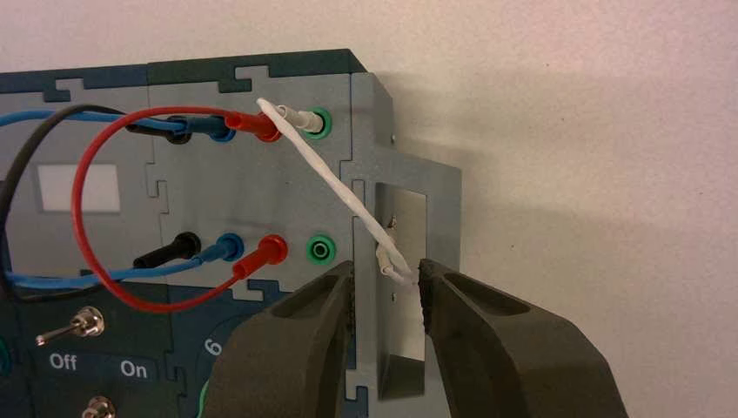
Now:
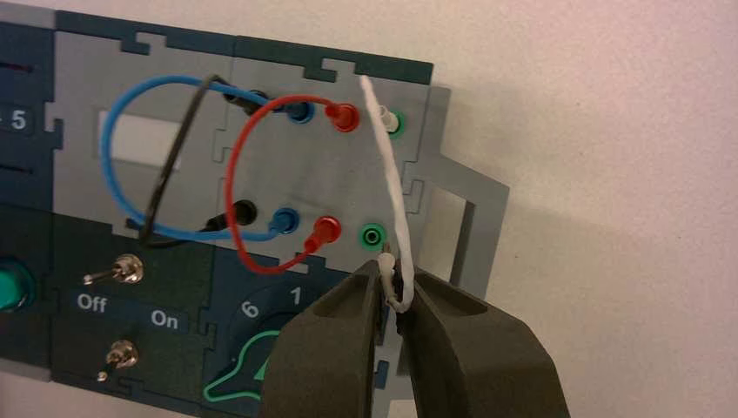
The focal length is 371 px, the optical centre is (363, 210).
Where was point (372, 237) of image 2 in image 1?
[320, 250]
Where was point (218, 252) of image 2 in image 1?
[171, 291]
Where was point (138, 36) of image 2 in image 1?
[57, 83]
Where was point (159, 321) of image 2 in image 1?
[129, 372]
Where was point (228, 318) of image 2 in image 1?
[194, 359]
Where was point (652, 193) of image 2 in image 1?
[656, 149]
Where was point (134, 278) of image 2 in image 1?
[96, 330]
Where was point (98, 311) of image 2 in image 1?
[71, 369]
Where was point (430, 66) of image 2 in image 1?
[348, 52]
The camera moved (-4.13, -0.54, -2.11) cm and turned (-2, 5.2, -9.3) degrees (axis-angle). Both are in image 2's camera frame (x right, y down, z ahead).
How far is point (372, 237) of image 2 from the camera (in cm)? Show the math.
In image 1: (320, 250)
Lens distortion: small
Without the rotation = (320, 250) rotated by (2, -5.2, 9.3) degrees = (281, 227)
Parallax in x = 281 − 372 = -91 px
Pixels from centre = 281 − 363 = -82 px
Depth = (focal length × move right − pixels from centre × move ahead) ÷ parallax = (371 × (-4.13) − (-82) × (-2.11)) ÷ (-91) = (-1532.23 − 173.02) ÷ (-91) = -1705.25 ÷ (-91) = 18.7 cm
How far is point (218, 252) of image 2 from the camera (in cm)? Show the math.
In image 1: (171, 291)
Lens distortion: small
Without the rotation = (171, 291) rotated by (2, -5.2, 9.3) degrees = (117, 245)
Parallax in x = 117 − 218 = -101 px
Pixels from centre = 117 − 363 = -246 px
Depth = (focal length × move right − pixels from centre × move ahead) ÷ parallax = (371 × (-4.13) − (-246) × (-2.11)) ÷ (-101) = (-1532.23 − 519.06) ÷ (-101) = -2051.29 ÷ (-101) = 20.3 cm
